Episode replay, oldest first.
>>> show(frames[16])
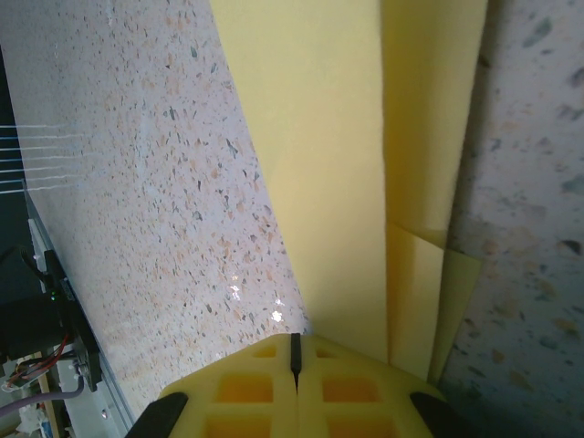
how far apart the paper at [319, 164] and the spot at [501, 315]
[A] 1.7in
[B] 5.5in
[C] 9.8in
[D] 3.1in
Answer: A
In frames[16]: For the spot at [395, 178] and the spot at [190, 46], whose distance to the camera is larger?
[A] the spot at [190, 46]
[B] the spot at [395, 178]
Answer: A
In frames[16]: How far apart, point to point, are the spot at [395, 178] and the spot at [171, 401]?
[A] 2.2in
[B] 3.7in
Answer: A
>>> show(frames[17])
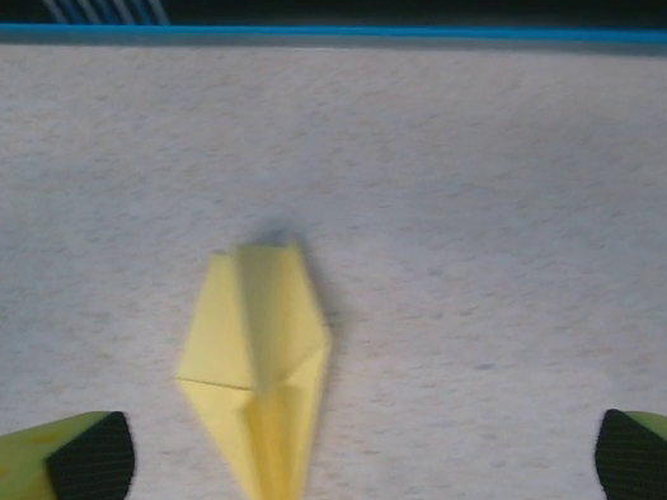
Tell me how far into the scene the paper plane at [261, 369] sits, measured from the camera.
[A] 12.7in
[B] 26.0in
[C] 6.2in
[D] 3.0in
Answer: A
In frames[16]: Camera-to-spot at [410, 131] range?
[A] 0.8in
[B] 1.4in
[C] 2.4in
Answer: C
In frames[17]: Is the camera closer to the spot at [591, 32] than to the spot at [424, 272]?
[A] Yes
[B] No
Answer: B
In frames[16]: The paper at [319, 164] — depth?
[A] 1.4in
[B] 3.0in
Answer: B
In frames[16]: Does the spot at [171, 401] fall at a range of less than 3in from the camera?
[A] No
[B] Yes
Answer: B
